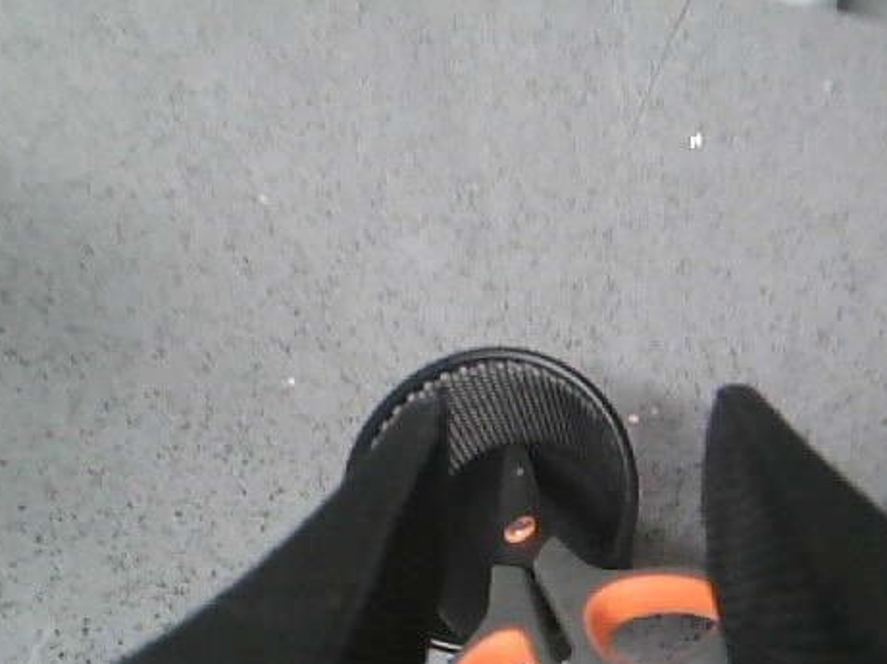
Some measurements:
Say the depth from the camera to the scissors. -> 0.233m
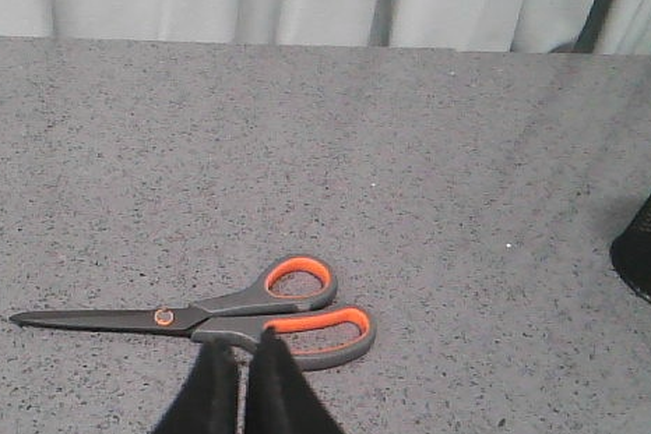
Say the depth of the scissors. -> 0.385m
